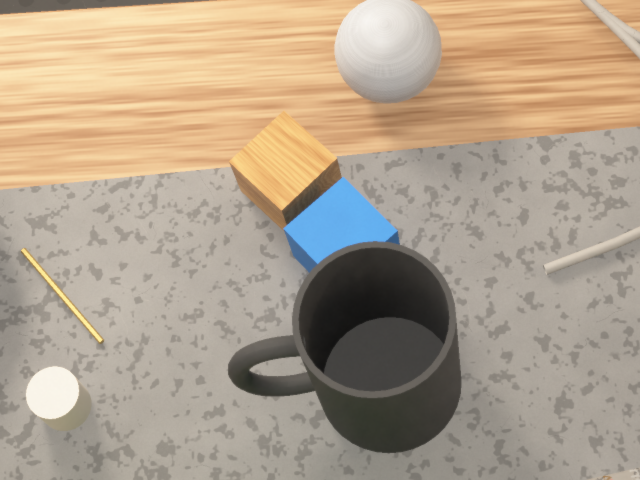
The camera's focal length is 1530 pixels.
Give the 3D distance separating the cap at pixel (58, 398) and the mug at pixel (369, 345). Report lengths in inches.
6.2
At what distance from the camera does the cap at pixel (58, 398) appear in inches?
30.0
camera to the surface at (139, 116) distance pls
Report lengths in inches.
33.3
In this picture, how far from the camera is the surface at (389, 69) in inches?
30.9
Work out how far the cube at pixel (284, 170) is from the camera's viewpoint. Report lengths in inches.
30.7
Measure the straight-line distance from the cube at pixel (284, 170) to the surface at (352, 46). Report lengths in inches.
2.9
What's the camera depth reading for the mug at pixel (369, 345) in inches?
30.6
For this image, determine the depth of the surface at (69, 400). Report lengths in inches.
30.0
